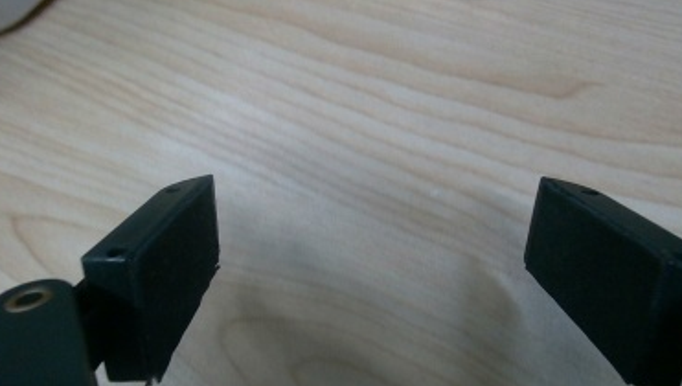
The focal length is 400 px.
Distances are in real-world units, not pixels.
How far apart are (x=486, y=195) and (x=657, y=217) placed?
1.98 inches

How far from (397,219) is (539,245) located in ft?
0.134

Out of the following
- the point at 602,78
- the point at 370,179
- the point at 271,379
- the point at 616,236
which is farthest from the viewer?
the point at 602,78

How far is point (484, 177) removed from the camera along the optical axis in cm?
12.7

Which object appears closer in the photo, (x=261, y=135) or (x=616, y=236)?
(x=616, y=236)

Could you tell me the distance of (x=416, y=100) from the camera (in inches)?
5.62

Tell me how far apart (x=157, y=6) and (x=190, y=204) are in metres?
0.132

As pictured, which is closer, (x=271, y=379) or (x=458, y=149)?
(x=271, y=379)

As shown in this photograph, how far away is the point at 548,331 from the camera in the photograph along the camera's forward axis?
0.347 ft

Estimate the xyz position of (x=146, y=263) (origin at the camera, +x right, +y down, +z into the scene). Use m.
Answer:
(-0.031, 0.011, 0.064)

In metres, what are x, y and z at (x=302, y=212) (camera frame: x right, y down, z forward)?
(-0.012, 0.006, 0.122)

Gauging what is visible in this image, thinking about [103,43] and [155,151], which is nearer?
[155,151]

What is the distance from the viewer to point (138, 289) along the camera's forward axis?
0.062 metres

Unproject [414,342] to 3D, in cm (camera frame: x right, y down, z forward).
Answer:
(1.9, 3.9, 10.5)

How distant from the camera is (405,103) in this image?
142 mm

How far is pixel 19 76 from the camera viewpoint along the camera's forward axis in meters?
0.149

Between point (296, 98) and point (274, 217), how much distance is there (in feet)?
0.155

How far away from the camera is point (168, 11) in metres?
0.167

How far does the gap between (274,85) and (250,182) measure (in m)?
0.042

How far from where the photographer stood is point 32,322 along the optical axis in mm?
53

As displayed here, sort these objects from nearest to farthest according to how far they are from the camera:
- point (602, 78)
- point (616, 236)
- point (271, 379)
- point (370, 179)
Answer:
1. point (616, 236)
2. point (271, 379)
3. point (370, 179)
4. point (602, 78)

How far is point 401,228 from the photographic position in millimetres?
119
